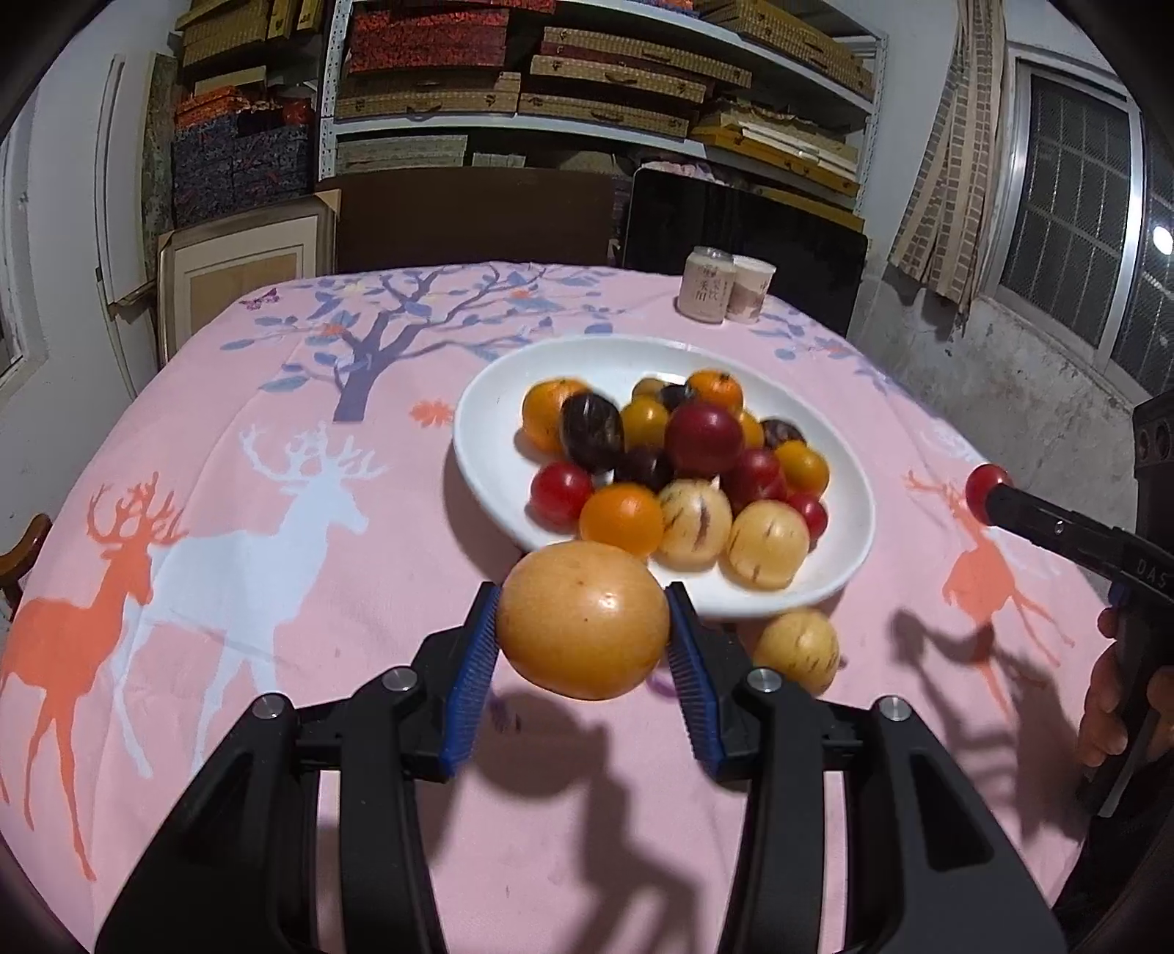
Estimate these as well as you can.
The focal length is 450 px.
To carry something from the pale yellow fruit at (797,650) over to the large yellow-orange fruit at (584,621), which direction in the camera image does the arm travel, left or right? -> left
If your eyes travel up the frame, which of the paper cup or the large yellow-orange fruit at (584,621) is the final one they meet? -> the paper cup
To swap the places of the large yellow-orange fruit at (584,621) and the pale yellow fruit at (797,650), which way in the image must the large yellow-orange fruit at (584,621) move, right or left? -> right
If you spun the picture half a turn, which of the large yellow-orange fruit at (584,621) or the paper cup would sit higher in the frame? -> the large yellow-orange fruit
